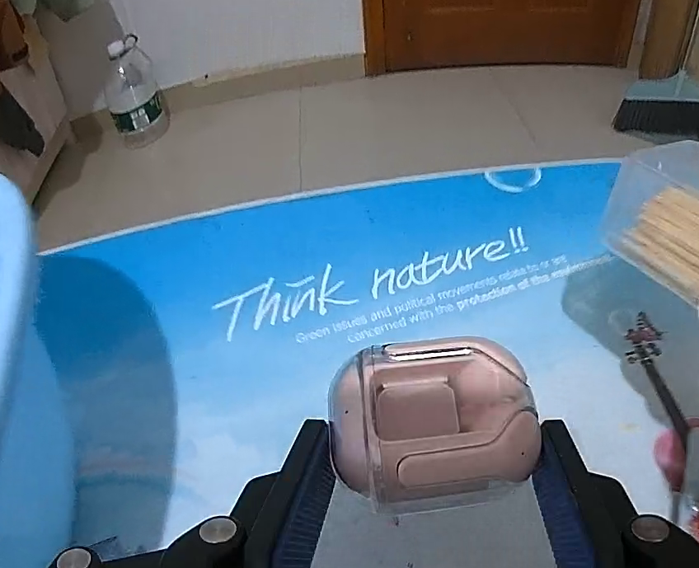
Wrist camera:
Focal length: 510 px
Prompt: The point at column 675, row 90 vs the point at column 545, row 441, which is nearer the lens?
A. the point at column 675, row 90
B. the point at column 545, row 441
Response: B

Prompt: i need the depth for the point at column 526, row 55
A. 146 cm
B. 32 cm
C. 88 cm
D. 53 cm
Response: A

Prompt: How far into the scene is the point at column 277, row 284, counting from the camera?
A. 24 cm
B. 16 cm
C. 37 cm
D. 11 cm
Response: A

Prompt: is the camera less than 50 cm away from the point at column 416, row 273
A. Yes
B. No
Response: A

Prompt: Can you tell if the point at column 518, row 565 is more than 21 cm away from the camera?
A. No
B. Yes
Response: A

